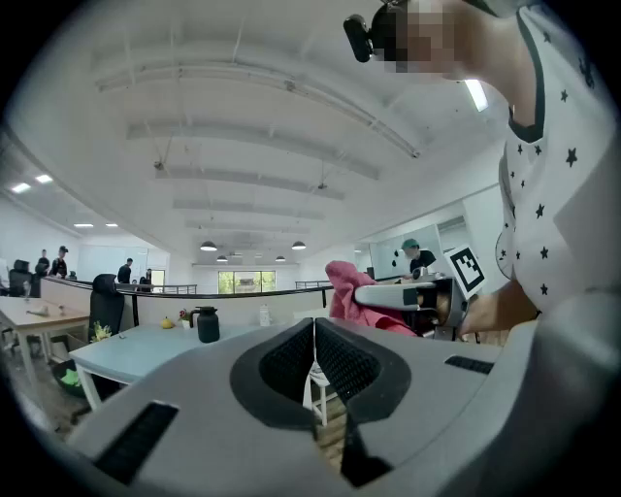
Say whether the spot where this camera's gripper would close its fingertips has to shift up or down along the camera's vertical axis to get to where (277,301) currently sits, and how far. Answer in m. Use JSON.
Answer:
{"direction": "down", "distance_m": 0.451}

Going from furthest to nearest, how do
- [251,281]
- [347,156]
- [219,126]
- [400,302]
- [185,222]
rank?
[251,281] → [185,222] → [347,156] → [219,126] → [400,302]

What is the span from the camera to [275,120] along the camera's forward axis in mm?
1957

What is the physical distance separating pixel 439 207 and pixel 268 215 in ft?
16.03

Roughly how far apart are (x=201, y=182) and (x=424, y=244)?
259.58 inches

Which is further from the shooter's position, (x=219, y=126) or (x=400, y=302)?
(x=219, y=126)

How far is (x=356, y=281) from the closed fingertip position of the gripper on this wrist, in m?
0.09

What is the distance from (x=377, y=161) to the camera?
294.5cm

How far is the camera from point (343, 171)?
3.36m

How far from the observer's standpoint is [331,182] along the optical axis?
3.87m

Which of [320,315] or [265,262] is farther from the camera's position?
[265,262]

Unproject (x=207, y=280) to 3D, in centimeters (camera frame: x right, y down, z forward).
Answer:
(-474.5, 153.8, 579.1)

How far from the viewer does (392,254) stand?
4.88 m

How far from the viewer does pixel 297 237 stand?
671.1cm

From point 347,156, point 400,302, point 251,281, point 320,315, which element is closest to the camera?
point 400,302

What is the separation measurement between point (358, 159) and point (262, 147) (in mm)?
2074

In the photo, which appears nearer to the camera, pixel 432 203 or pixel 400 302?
pixel 400 302

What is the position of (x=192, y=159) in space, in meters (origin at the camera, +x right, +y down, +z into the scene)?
(-2.562, -1.882, 2.377)

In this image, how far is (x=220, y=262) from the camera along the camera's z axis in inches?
240.01

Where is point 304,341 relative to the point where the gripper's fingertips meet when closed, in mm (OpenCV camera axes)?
(-13, 14, -16)

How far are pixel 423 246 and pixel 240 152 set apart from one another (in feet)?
17.96

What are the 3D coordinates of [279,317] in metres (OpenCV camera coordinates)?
(-0.284, 0.654, 1.244)

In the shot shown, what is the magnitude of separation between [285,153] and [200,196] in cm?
291.2

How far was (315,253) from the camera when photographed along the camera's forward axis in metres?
6.16

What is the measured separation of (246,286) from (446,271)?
716.2cm

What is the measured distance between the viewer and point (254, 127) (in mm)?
2033

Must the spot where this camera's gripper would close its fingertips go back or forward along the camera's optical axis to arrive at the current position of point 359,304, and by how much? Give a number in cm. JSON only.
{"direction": "forward", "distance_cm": 5.8}
